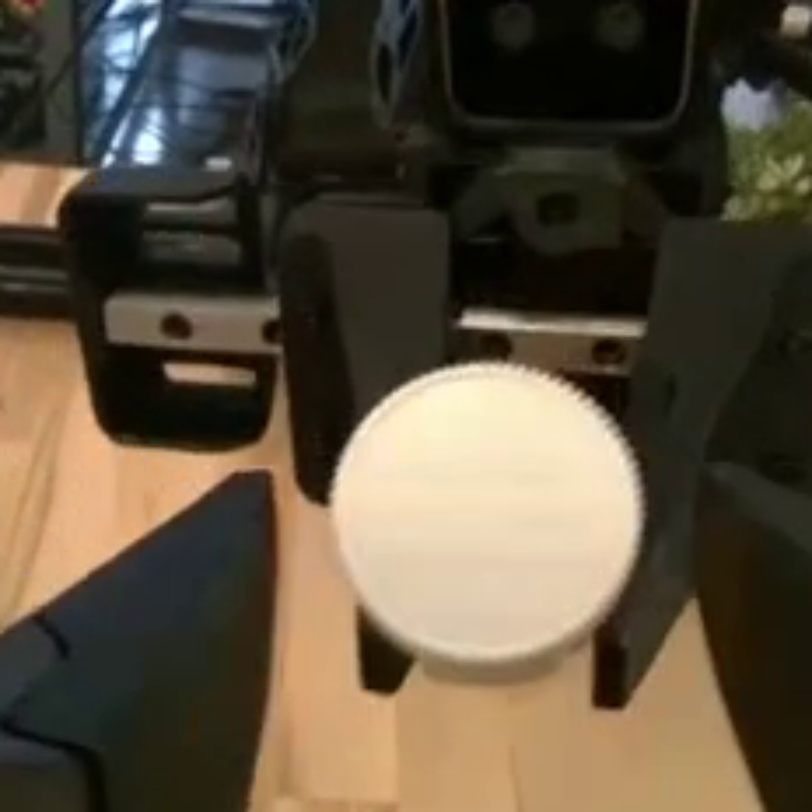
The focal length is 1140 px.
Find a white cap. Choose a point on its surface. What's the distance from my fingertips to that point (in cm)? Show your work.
Where the fingertips would meet: pixel (484, 521), depth ~ 11.0 cm
White cap: pixel (488, 509), depth ~ 9.7 cm
Forward = object depth - fingertip depth = 9.7 - 11.0 = -1.3 cm
Right of the fingertips ~ -0.1 cm
Down from the fingertips ~ -0.3 cm
Distance = sqrt(forward**2 + right**2 + down**2) = sqrt((-1.3)**2 + (-0.1)**2 + (-0.3)**2) = 1.3 cm
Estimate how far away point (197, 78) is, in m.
2.668
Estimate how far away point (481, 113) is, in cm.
21.2
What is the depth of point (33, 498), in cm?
52.5
